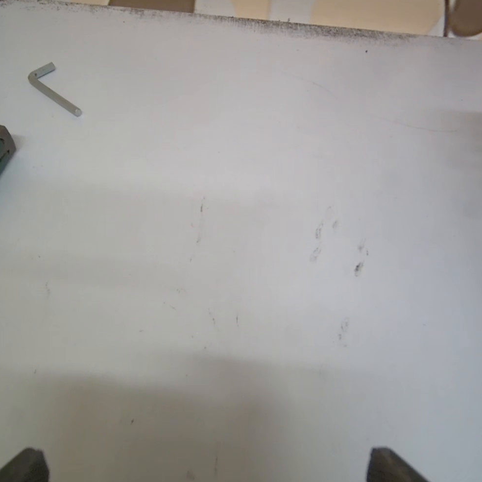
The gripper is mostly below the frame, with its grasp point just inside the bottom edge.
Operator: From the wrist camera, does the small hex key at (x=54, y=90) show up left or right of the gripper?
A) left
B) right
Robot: A) left
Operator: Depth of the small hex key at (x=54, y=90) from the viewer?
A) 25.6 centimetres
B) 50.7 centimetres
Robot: A) 25.6 centimetres
